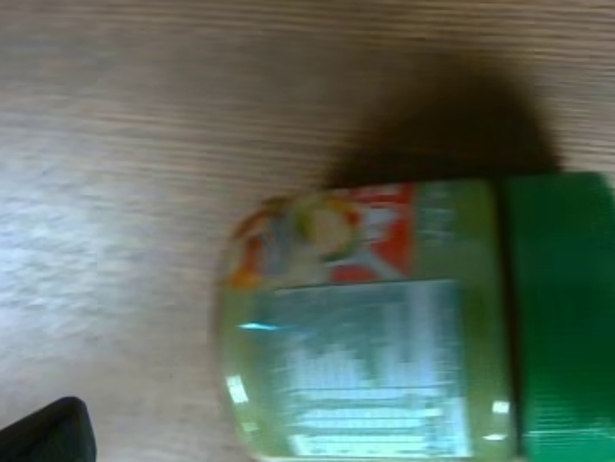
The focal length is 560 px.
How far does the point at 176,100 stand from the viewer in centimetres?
16.1

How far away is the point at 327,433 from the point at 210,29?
4.14 inches

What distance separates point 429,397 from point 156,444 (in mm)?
161

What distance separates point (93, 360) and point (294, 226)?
13.2cm

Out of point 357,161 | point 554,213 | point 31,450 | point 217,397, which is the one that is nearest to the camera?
point 31,450

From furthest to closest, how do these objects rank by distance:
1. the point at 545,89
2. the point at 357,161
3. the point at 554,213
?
the point at 357,161 → the point at 545,89 → the point at 554,213

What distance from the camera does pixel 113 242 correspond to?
0.190m

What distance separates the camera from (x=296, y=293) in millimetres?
114

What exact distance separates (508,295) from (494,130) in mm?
56

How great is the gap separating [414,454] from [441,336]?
0.028 metres

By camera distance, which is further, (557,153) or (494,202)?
(557,153)

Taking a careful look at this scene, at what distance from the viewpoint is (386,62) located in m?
0.141

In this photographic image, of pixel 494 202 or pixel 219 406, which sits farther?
pixel 219 406

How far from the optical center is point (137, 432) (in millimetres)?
231

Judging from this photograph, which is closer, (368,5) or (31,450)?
(31,450)

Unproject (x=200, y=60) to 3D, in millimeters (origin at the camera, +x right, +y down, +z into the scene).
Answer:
(-28, -46, 154)

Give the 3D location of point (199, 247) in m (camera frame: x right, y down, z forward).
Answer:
(-0.034, 0.005, 0.182)

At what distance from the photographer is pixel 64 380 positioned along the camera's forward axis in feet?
0.744

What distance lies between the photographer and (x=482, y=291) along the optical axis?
0.103m

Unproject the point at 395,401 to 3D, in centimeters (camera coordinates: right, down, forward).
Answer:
(1.7, 3.3, 10.7)

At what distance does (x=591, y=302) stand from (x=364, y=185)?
0.075 meters

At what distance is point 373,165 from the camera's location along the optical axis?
154 mm

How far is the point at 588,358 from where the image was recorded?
97 millimetres
